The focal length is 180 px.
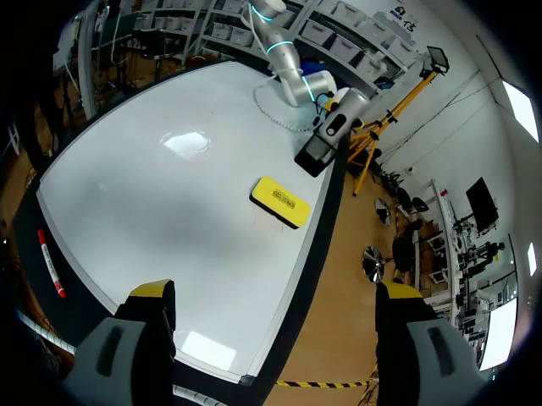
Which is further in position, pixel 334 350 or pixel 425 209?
pixel 425 209

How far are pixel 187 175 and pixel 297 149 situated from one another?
0.939ft

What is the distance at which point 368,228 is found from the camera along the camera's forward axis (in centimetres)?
168.7

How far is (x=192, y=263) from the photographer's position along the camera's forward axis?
23.1cm

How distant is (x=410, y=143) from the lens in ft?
6.271

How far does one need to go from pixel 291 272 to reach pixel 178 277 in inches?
7.24

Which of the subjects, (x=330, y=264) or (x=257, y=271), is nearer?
(x=257, y=271)

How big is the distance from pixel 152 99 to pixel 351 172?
2.076 metres

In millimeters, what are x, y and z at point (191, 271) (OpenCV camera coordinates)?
(-120, 92, 225)

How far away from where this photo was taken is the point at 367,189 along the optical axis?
6.616 ft

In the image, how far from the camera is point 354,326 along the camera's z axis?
3.637ft

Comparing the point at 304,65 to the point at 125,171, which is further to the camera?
the point at 304,65

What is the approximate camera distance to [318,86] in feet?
1.399

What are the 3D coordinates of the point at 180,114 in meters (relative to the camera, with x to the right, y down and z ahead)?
(-0.226, -0.221, 0.342)

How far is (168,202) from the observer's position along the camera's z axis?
0.829 ft

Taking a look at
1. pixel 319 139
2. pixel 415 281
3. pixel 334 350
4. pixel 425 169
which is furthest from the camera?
pixel 425 169

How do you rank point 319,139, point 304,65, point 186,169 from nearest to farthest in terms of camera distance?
point 186,169
point 319,139
point 304,65

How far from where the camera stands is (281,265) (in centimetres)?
29.0

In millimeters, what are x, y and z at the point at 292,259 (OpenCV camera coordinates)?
(30, 92, 304)

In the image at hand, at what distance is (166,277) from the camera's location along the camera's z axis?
20.3 cm

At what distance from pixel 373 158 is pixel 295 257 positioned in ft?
7.214

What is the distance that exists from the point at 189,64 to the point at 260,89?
5.894 ft

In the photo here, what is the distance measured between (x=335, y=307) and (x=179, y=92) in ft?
4.934
